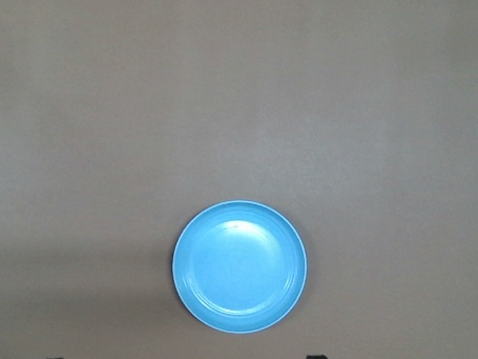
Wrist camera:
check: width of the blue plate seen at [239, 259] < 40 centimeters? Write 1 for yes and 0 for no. 1
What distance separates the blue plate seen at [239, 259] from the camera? roughly 617 millimeters
